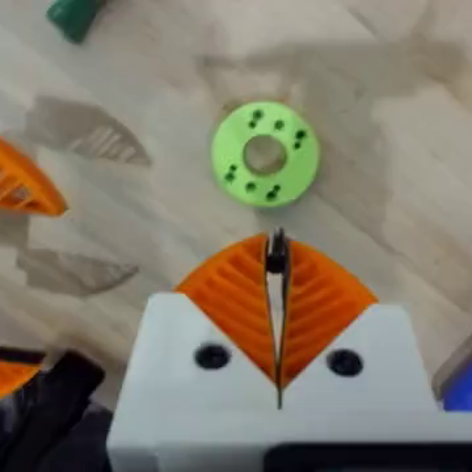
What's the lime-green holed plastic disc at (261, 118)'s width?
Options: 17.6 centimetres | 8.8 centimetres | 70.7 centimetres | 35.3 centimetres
8.8 centimetres
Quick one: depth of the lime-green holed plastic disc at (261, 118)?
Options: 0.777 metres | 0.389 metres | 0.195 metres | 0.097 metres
0.389 metres
